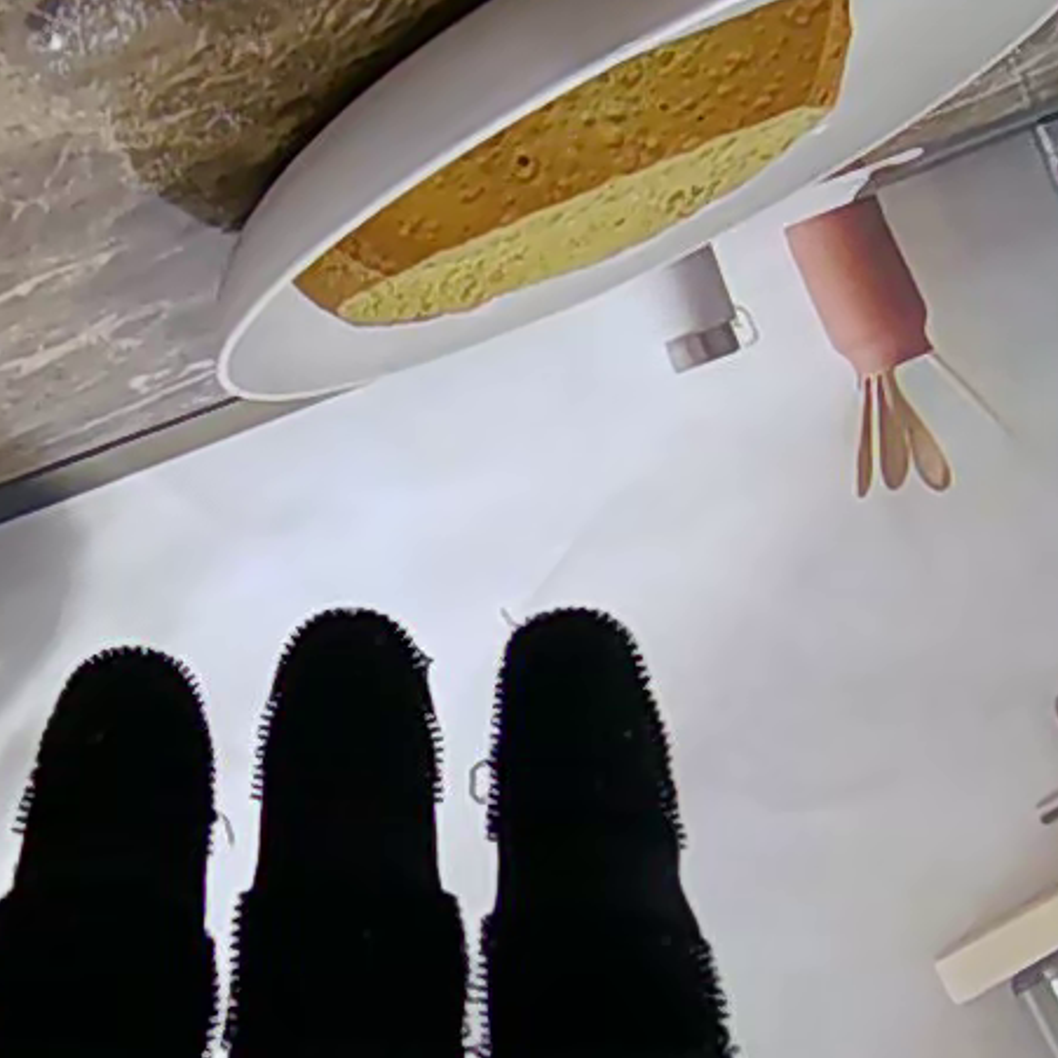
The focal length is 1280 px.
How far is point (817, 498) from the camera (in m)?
0.76
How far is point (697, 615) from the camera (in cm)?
73.5
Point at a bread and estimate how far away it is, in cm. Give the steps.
Location: (655, 137)
Endpoints: (337, 313), (849, 32)
Size in the image = √((849 − 337)² + (313 − 32)²) = 584 px
Physical size ≈ 15.9 cm
Depth = focal length × physical size / size in the image = 1280 × 15.9 / 584 = 34.8 cm
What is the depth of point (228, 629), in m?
0.68
